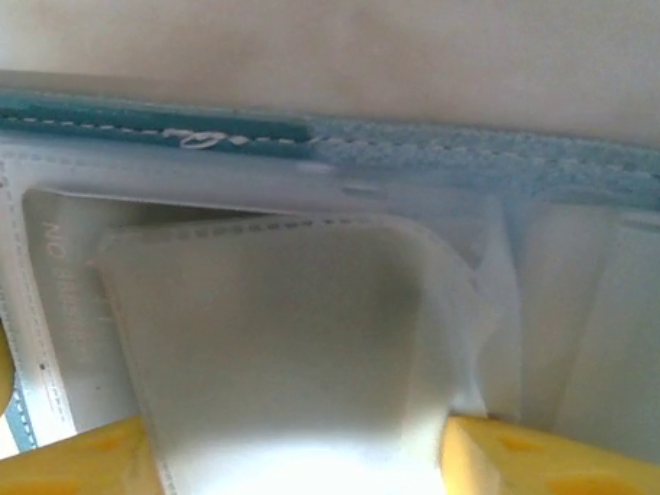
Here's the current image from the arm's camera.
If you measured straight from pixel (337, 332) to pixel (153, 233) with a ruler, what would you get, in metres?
Approximately 0.029 m.
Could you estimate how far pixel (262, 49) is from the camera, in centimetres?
Approximately 6.9 cm.
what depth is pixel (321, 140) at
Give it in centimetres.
Approximately 7.2 cm.
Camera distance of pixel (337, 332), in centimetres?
Approximately 7.9 cm.
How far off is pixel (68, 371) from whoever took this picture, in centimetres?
Approximately 9.4 cm.
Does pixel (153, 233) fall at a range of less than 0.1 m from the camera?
Yes.
